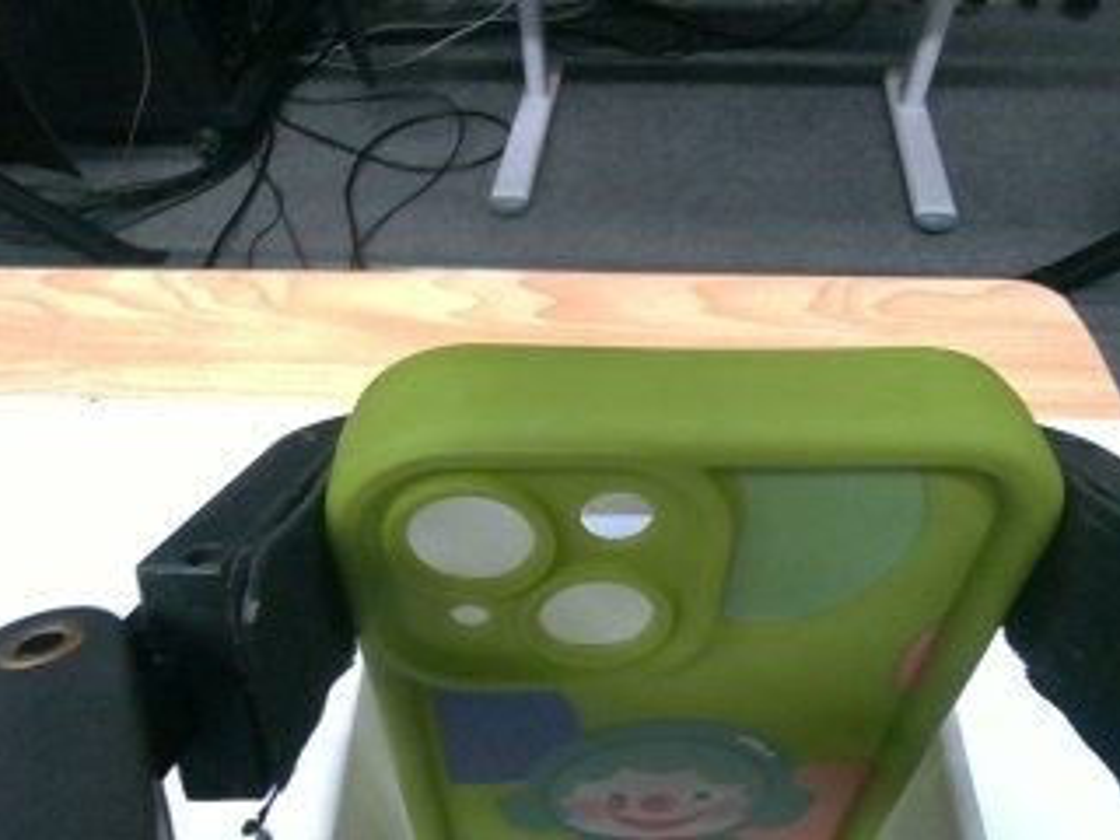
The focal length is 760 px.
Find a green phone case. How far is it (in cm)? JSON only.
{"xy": [687, 551], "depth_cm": 7.5}
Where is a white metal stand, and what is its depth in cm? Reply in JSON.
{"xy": [904, 85], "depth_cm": 149.9}
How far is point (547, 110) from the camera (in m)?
1.54
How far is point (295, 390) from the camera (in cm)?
31.9
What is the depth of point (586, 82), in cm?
168.0
